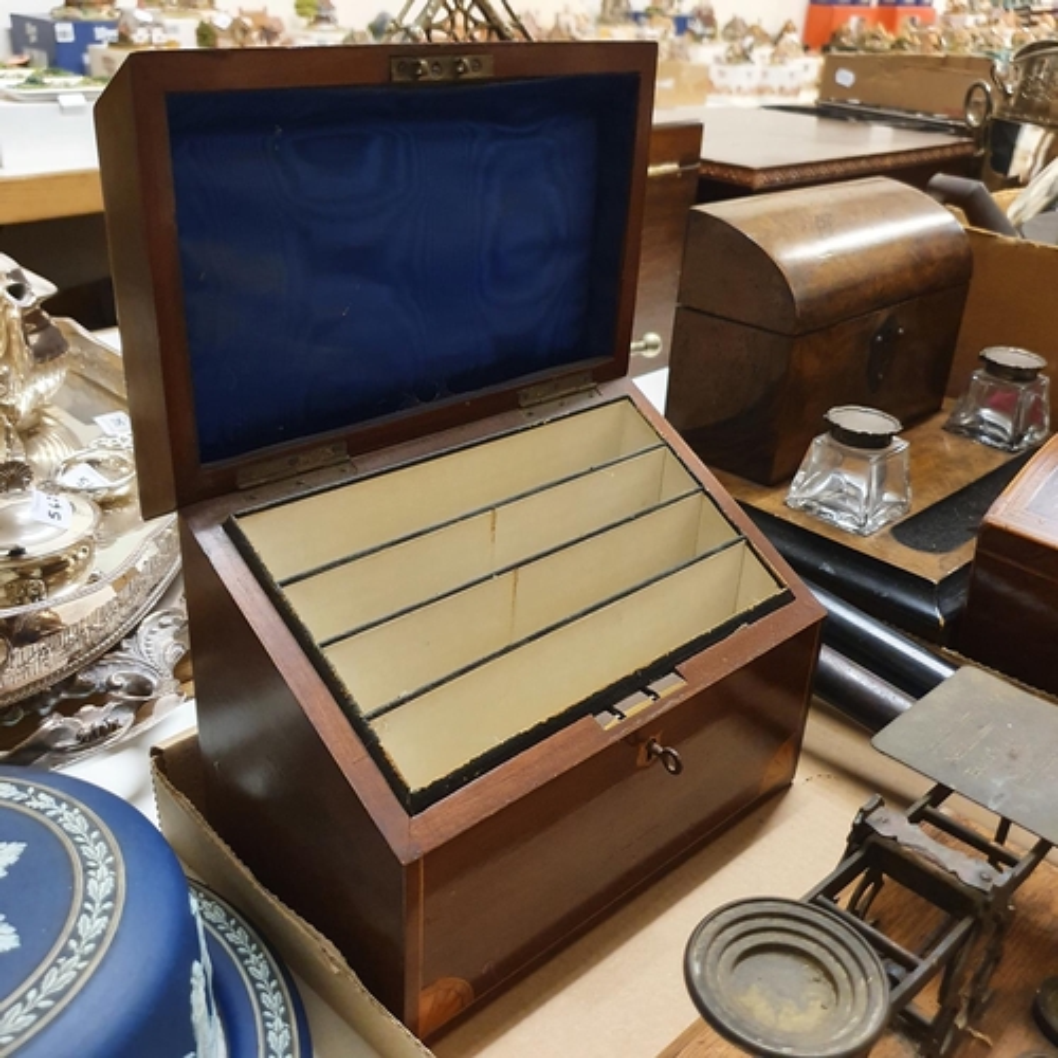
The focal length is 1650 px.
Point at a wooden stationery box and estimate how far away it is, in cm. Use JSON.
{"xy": [436, 494], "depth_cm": 72.3}
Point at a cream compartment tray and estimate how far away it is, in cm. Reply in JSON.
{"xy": [504, 587], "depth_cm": 70.4}
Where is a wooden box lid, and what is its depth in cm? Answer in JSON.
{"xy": [362, 246], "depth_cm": 67.9}
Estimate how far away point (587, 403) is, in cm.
75.7
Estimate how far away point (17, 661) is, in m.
0.710
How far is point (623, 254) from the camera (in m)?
0.748
